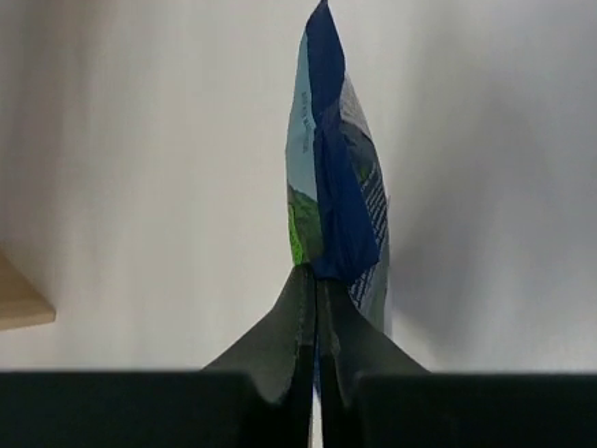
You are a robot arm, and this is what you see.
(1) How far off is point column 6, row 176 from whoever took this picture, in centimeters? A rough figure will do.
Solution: About 71 cm
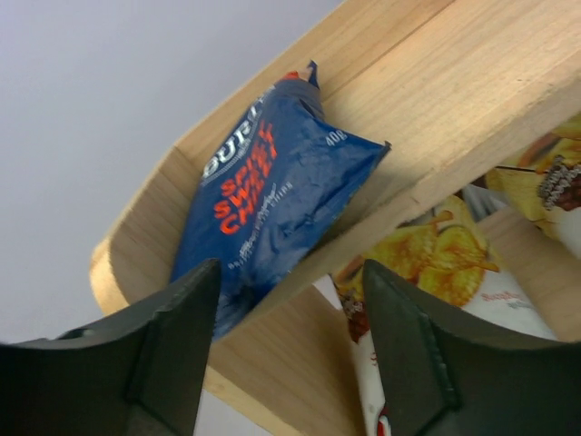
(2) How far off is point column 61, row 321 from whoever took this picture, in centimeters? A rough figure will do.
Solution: About 42 cm
